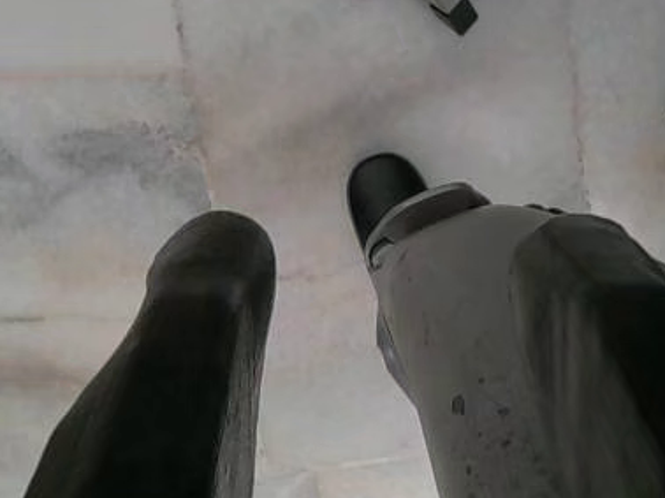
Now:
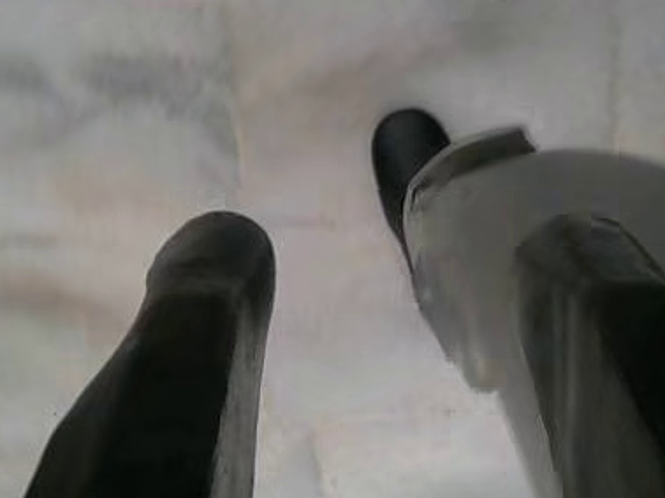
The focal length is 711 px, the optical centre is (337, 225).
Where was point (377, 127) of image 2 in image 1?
[350, 175]
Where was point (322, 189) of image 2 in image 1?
[301, 241]
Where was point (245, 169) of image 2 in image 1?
hidden
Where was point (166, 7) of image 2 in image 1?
[129, 79]
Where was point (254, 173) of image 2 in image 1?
hidden
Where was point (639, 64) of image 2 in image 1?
[600, 89]
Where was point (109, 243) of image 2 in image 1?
[96, 315]
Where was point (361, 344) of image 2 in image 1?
[355, 390]
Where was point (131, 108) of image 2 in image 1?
[104, 180]
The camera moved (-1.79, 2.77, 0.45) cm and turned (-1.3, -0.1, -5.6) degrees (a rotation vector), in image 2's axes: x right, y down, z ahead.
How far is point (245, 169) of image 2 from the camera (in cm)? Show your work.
Same point in image 1: hidden, so can't triangulate
Depth by eye ≈ 59.2 cm
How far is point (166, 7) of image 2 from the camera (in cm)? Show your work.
Same point in image 1: (129, 79)
Lens distortion: small
With the camera's turn undone = (129, 79) rotated by (1.3, 0.1, 5.6) degrees = (145, 43)
Parallax in y = 43 - 7 = 36 px
Pixels from centre = 43 - 225 = -182 px
Depth = (focal length × move down - pixels from centre × move ahead) / parallax = (711 × 2.77 - (-182) × 0.45) / 36 = (1969.47 - (-81.9)) / 36 = 2051.37 / 36 = 57.0 cm
